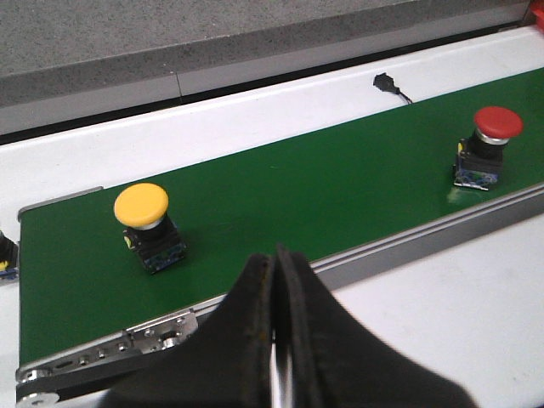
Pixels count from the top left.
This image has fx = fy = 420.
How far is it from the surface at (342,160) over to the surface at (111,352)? 0.268m
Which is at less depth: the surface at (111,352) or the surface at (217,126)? The surface at (111,352)
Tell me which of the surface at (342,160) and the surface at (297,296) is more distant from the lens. The surface at (342,160)
